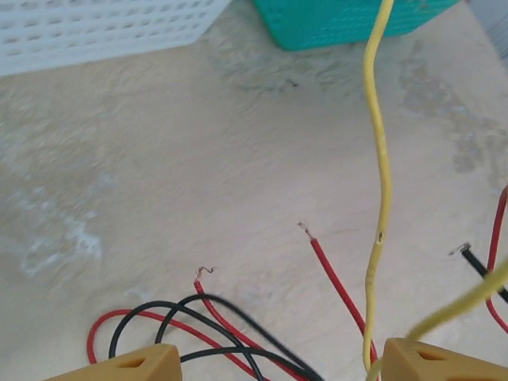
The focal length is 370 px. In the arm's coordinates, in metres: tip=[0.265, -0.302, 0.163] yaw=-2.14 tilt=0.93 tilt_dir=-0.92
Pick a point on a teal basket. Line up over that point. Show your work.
Teal basket: pixel (299, 23)
Going straight down, the gripper lands at: (174, 366)
Gap right in the image ≈ 0.060 m
Gap up in the image ≈ 0.260 m
Image right, in the arm's axes = (cos(yaw), sin(yaw)) = (cos(-2.14), sin(-2.14)) = (-0.539, -0.842)
Image up, in the arm's axes = (-sin(yaw), cos(yaw)) = (0.842, -0.539)
Move = gap right · image right + gap up · image up = 0.060 · (-0.539, -0.842) + 0.260 · (0.842, -0.539) = (0.187, -0.191) m
New position = tip + move = (0.265, -0.302) + (0.187, -0.191) = (0.452, -0.493) m
Distance to move = √(0.187² + (-0.191)²) = 0.267 m
Lined up before moving (within 0.02 m)? 0.267 ≥ 0.02, so no
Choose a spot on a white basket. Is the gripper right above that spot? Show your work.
White basket: pixel (25, 35)
Going straight down, the gripper lands at: (174, 366)
Gap right in the image ≈ -0.106 m
Gap up in the image ≈ 0.158 m
Image right, in the arm's axes = (cos(yaw), sin(yaw)) = (cos(-2.14), sin(-2.14)) = (-0.539, -0.842)
Image up, in the arm's axes = (-sin(yaw), cos(yaw)) = (0.842, -0.539)
Move = gap right · image right + gap up · image up = -0.106 · (-0.539, -0.842) + 0.158 · (0.842, -0.539) = (0.190, 0.004) m
New position = tip + move = (0.265, -0.302) + (0.190, 0.004) = (0.455, -0.298) m
Distance to move = √(0.190² + 0.004²) = 0.190 m
Lined up (within 0.02 m)? 0.190 ≥ 0.02, so no
